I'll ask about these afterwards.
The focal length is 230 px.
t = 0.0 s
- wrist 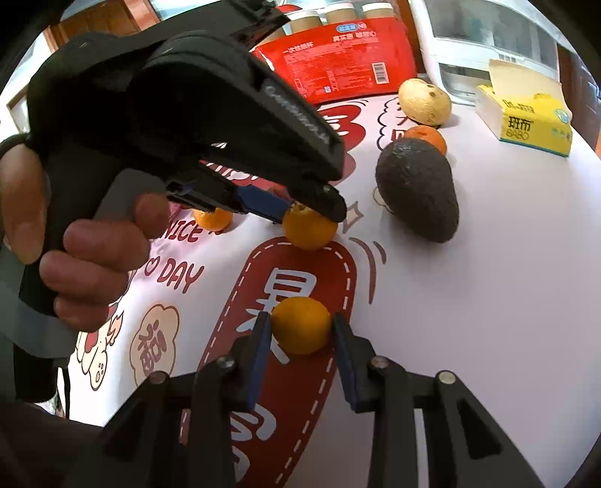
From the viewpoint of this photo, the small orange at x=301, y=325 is 11 cm away.
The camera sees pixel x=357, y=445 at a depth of 9 cm.
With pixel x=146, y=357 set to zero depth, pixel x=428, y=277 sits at -4 cm.
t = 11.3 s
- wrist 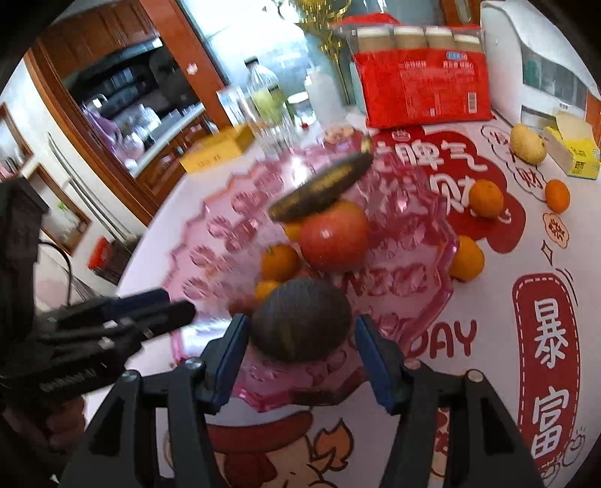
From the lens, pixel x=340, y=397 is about 11 cm away.
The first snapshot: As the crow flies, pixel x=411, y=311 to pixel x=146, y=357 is 22 cm.
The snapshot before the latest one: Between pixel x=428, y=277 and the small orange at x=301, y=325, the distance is 9 cm.
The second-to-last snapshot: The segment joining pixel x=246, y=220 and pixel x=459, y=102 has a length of 37 cm.
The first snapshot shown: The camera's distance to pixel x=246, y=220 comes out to 22 cm.
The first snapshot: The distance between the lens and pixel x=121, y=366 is 17 cm.
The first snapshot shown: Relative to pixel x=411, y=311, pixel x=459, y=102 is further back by 11 cm.
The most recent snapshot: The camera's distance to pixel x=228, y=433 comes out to 17 cm.
